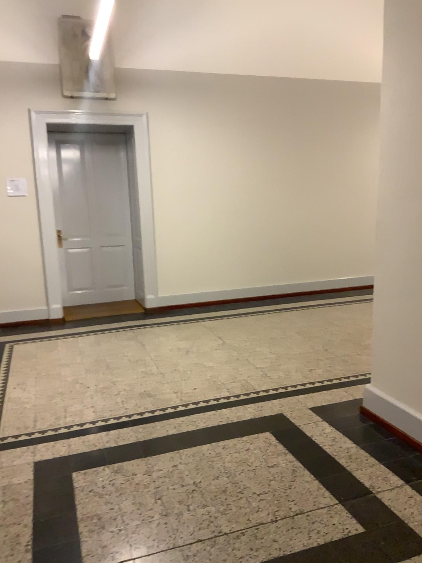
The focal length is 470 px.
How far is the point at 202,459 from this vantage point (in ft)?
8.72

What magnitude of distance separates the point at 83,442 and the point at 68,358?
5.30 feet

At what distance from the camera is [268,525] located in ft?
6.98

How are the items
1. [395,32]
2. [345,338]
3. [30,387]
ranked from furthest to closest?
1. [345,338]
2. [30,387]
3. [395,32]

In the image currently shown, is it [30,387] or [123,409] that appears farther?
[30,387]

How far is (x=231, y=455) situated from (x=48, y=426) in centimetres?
125

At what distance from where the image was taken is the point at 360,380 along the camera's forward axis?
3.76m

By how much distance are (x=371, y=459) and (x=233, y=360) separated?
1.78 m

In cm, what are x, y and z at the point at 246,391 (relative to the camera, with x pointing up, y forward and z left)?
(-88, 357, -27)

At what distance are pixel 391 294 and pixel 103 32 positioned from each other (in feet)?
10.3

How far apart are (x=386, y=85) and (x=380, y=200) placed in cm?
67

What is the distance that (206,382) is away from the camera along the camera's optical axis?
12.3 feet

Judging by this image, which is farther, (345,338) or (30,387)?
(345,338)

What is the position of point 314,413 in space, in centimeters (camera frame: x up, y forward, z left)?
(-94, 320, -71)

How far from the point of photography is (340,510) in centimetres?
222

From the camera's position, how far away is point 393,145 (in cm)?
274

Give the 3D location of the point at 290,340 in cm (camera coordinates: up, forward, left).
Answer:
(-66, 475, -81)

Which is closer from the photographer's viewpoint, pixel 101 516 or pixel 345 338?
pixel 101 516

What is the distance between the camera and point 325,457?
105 inches

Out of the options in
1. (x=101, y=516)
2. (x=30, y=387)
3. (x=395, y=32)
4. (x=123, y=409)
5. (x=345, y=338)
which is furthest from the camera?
(x=345, y=338)

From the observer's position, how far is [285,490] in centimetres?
237

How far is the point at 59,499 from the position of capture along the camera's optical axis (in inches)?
91.9

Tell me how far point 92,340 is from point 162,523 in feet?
9.71
